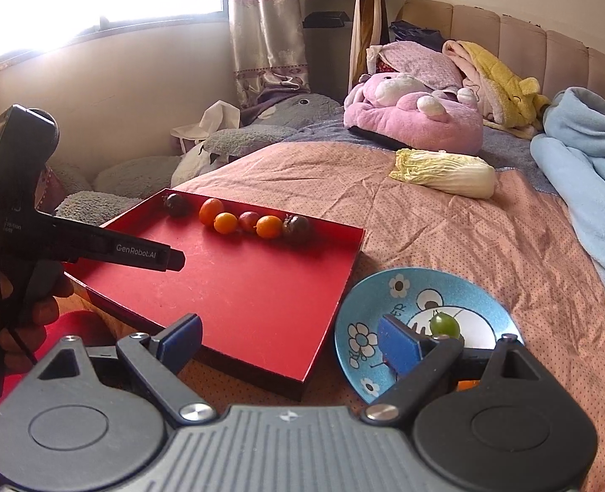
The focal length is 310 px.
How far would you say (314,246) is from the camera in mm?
417

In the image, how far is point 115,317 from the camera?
0.291m

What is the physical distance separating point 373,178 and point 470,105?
1.341 ft

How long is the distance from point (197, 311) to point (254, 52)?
165.3 cm

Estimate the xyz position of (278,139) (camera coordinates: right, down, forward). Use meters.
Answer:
(-0.084, -0.386, 1.097)

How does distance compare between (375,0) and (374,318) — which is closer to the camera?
(374,318)

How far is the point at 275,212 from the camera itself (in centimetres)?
44.0

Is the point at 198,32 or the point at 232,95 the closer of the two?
the point at 198,32

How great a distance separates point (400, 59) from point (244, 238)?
120.4 cm

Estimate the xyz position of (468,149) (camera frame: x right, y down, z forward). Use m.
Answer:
(0.389, -0.224, 0.634)

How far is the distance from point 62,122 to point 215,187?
3.077 feet

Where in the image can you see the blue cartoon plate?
(375, 318)

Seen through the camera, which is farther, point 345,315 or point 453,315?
point 453,315

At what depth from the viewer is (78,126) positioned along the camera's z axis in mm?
970

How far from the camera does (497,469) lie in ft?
0.116

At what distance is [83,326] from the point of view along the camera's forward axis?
11.51 inches

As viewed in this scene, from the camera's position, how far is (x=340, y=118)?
100.2 centimetres

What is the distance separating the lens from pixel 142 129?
1247mm
